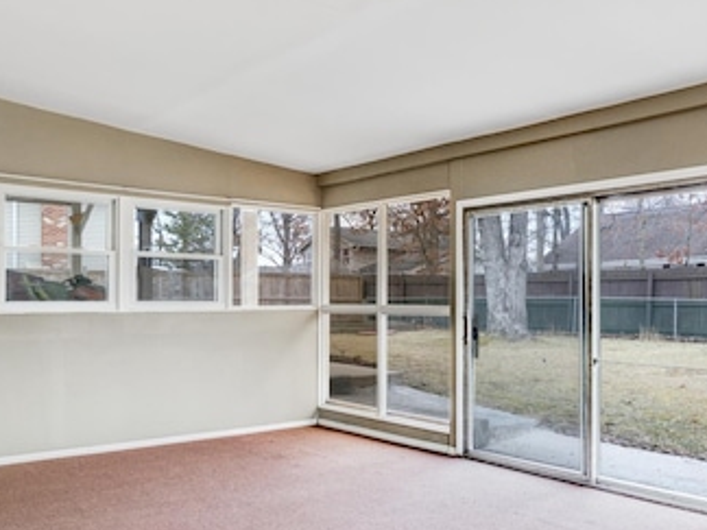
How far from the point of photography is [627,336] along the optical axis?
4242 mm

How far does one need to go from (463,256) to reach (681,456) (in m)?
2.26

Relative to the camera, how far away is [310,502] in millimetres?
4155

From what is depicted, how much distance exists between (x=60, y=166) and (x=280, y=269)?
2072 mm

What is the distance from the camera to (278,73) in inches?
174

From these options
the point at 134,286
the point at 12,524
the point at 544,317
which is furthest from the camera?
the point at 134,286

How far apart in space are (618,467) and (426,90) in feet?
9.45

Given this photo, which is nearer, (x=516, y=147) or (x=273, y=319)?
(x=516, y=147)

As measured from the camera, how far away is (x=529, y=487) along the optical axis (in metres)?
4.34

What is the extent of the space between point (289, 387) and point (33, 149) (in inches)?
118

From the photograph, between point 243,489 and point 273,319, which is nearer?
point 243,489

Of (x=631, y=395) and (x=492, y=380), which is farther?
(x=492, y=380)

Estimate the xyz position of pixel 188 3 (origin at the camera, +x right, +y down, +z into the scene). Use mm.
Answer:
(-814, -1328, 3623)

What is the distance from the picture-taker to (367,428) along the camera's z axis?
6225 mm

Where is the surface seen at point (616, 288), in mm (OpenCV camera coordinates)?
(1809, 164, 4305)

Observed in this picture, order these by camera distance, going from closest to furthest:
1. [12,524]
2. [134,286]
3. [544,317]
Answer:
1. [12,524]
2. [544,317]
3. [134,286]

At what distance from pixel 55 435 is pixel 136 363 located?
0.82 m

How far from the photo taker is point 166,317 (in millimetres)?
6117

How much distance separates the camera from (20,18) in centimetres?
406

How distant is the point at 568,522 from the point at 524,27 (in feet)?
9.01

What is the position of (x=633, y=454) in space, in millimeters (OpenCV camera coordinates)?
(1972, 1334, 4317)

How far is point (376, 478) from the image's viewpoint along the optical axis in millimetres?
4673

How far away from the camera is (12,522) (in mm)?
4000
